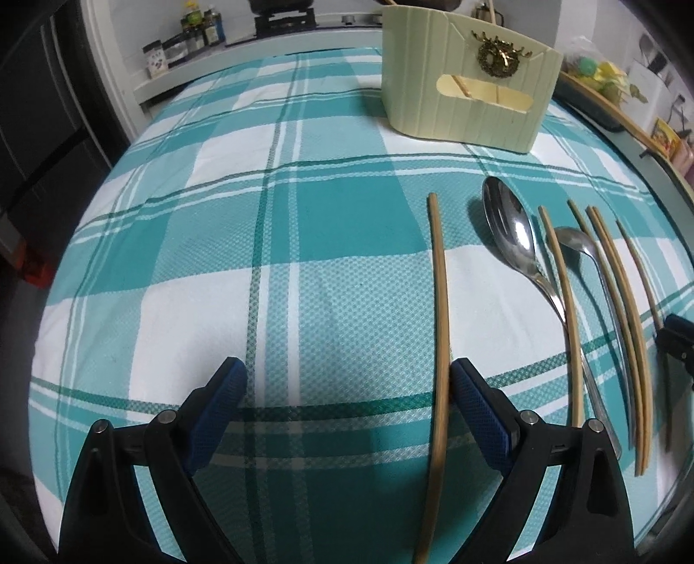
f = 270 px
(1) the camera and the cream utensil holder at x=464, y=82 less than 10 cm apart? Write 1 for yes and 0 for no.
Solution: 0
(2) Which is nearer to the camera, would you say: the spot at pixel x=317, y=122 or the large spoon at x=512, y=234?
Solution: The large spoon at x=512, y=234 is nearer.
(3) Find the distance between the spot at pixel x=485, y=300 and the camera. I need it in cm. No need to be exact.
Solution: Close to 13 cm.
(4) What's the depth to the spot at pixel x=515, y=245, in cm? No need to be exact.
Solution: Approximately 13 cm.
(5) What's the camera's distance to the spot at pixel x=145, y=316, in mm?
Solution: I'd estimate 129 mm.
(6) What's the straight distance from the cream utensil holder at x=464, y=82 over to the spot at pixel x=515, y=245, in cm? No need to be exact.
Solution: Best guess: 15 cm.
